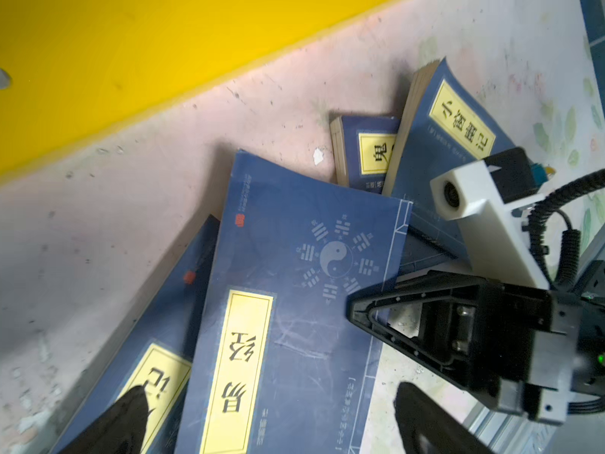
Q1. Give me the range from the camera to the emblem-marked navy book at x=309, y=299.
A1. The emblem-marked navy book at x=309, y=299 sits about 16.8 centimetres away.

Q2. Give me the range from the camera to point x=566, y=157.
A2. Point x=566, y=157 sits about 42.2 centimetres away.

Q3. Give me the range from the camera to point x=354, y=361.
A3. Point x=354, y=361 sits about 17.7 centimetres away.

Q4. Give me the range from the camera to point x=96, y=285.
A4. Point x=96, y=285 sits about 13.1 centimetres away.

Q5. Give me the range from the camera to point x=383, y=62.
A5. Point x=383, y=62 sits about 25.5 centimetres away.

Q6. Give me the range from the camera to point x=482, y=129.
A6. Point x=482, y=129 sits about 27.4 centimetres away.

